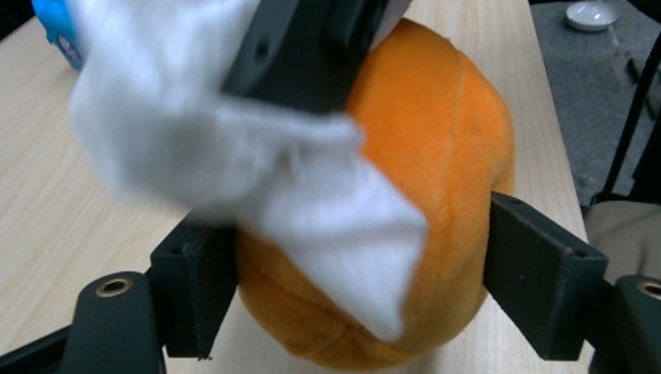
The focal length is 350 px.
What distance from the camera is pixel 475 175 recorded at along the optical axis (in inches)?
2.81

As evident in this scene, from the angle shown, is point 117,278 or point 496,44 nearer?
point 117,278

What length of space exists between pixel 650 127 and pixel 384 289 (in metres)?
1.277

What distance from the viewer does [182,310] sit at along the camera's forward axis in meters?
0.067

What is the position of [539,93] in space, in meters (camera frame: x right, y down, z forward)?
(0.144, -0.064, 0.239)

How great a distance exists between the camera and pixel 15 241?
0.228 meters

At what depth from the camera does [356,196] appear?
0.069 meters

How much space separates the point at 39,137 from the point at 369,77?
0.341 m

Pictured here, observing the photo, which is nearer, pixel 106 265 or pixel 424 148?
pixel 424 148

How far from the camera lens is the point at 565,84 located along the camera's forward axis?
3.697 feet

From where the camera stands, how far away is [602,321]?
64mm

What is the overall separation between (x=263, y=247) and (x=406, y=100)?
0.139ft

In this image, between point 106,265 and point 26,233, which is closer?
point 106,265

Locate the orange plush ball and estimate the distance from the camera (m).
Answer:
(435, 180), 0.066 m

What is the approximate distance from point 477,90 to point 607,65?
1443 mm

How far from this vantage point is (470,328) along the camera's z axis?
15.6cm

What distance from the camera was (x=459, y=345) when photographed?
0.153 metres

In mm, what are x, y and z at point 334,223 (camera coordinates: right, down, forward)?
(1, 7, 67)
